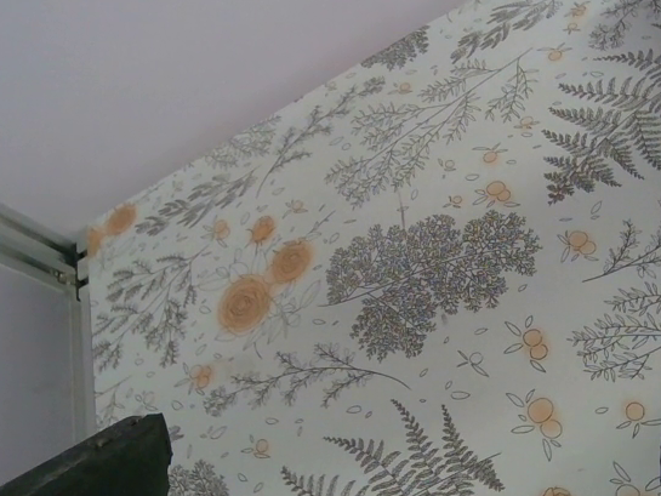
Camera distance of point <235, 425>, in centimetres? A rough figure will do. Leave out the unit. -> 32
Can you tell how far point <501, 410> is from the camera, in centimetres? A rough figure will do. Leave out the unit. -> 25
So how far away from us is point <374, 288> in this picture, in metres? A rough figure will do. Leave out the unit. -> 0.32
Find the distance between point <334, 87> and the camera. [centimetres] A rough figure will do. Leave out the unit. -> 41
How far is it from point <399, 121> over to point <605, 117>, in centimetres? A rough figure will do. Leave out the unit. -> 14
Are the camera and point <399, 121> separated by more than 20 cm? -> Yes.
